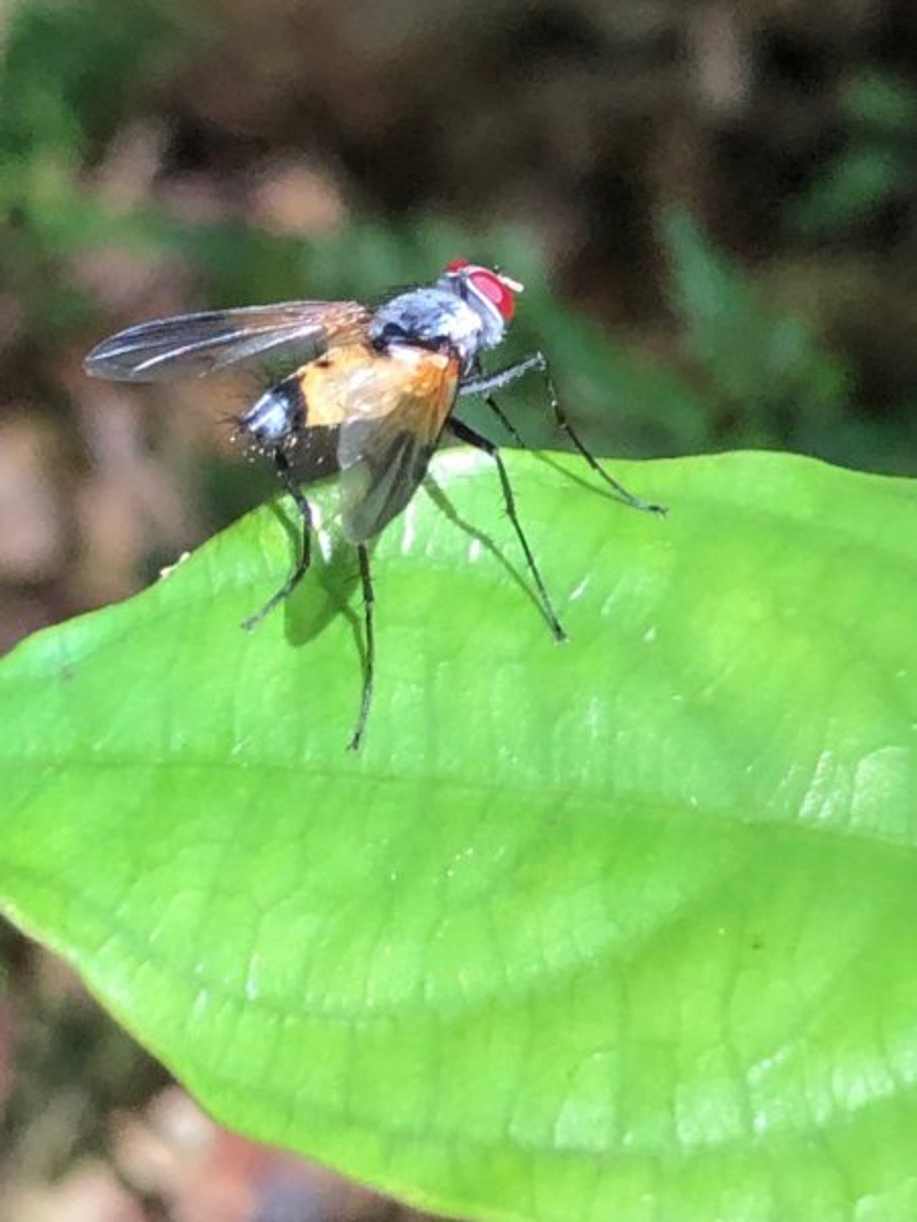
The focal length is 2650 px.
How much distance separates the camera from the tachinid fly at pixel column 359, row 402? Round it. Around 7 cm.
